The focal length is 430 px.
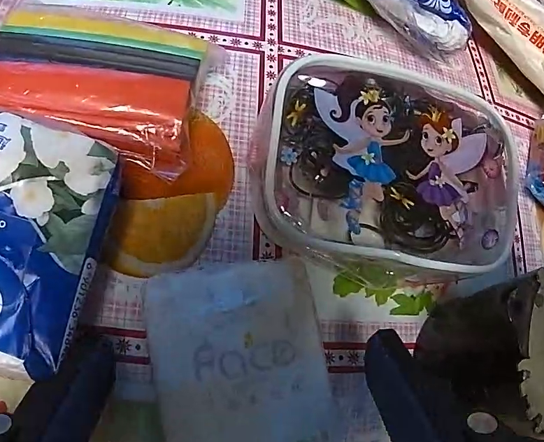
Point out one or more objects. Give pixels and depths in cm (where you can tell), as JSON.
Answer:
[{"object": "blue Vinda tissue pack", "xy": [2, 240], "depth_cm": 9.9}, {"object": "pale blue tissue pack", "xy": [243, 380], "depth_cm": 10.6}, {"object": "clear fairy-print pouch", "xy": [390, 170]}, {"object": "white packet", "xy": [526, 38], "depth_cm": 20.4}]

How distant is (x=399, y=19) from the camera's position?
0.185 m

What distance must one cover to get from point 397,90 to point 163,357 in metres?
0.115

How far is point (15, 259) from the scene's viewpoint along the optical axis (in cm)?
9.9

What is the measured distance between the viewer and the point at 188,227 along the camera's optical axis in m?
0.141

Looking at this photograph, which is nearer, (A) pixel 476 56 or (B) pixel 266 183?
(B) pixel 266 183

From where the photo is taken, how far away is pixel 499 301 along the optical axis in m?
0.111

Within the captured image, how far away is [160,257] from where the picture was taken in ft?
0.443

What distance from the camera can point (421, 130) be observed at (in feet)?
0.470

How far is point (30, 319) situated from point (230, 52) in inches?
5.10

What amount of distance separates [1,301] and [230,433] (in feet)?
0.226

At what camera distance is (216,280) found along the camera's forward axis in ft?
0.374

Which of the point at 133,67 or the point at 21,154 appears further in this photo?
the point at 133,67

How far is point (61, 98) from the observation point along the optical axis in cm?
12.6

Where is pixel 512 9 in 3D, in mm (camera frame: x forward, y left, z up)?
(202, -143, 122)

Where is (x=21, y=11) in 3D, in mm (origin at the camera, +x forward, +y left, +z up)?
(132, 96, 82)

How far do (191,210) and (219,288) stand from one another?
0.128 ft

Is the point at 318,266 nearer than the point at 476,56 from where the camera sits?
Yes
